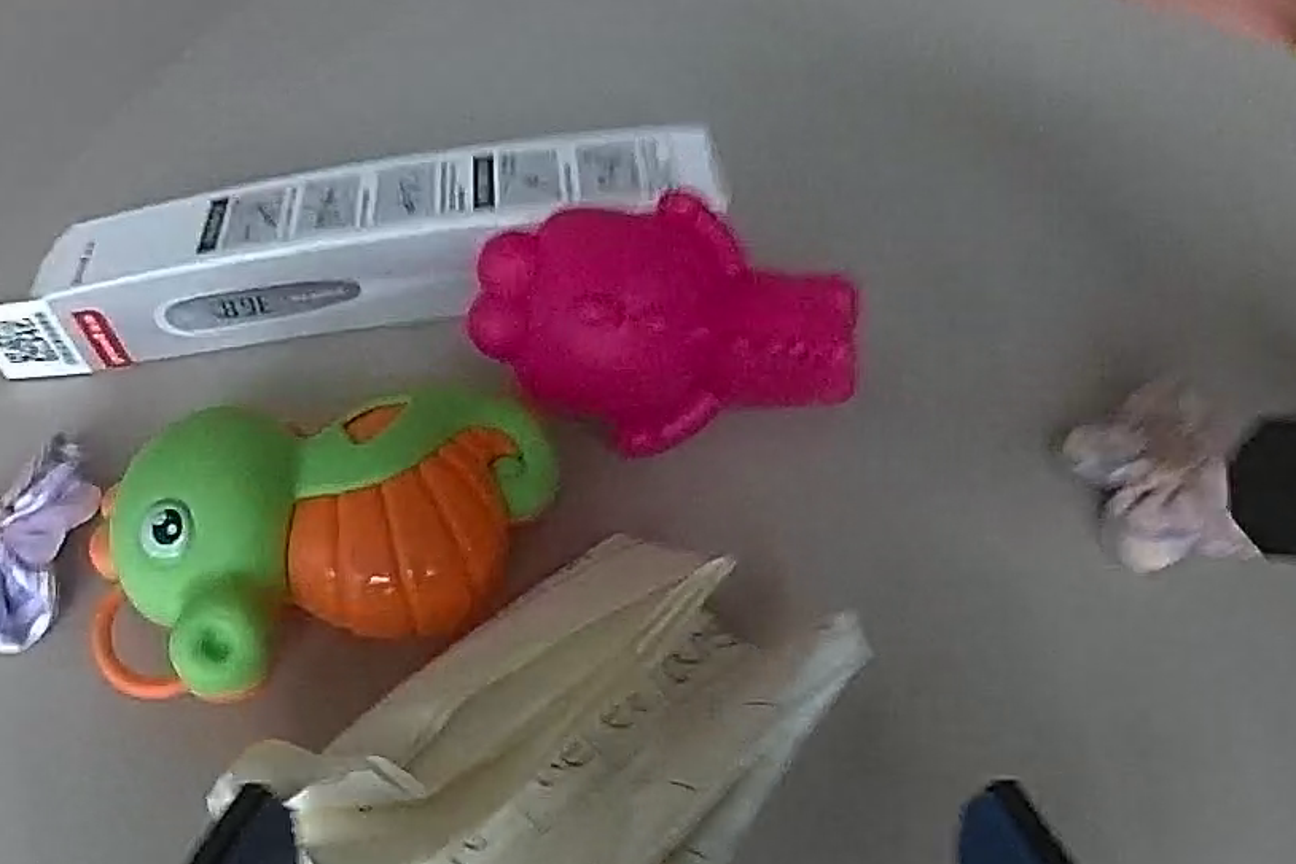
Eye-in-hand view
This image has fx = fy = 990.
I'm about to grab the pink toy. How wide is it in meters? 0.042
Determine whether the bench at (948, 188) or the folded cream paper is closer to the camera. folded cream paper
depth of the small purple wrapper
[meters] 0.152
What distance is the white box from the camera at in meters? 0.177
